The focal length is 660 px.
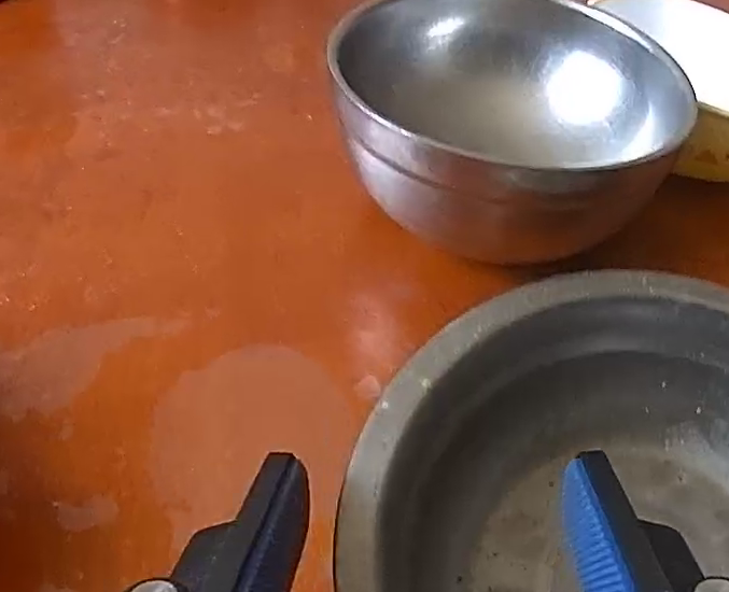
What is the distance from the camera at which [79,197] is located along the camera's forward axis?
0.789 ft

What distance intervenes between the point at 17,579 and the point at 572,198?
0.587 ft

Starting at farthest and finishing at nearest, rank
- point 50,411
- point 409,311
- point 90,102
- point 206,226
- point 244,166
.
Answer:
1. point 90,102
2. point 244,166
3. point 206,226
4. point 409,311
5. point 50,411

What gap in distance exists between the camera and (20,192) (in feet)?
0.80

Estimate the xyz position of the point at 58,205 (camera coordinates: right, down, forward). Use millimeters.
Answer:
(-121, -35, 238)

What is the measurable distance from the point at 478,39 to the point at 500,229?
9.0cm

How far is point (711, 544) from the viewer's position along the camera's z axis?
0.499 feet

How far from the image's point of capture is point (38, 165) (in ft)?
0.83

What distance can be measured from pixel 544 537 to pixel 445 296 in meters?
0.09

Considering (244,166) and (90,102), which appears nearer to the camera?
(244,166)

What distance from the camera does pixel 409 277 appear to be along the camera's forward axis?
0.22 metres

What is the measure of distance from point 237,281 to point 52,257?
0.07 m

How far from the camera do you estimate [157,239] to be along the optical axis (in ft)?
0.74

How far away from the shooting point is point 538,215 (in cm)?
17.1

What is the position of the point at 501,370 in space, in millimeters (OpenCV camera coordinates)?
(32, 18, 153)

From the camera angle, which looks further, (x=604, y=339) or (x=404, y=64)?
(x=404, y=64)

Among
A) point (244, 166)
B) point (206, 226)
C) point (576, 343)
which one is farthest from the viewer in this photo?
point (244, 166)

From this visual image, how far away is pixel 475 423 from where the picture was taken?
5.98 inches

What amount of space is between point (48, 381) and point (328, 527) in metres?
0.10

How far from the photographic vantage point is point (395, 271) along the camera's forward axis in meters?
0.22

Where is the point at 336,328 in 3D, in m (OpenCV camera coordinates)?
(-0.009, 0.010, 0.202)
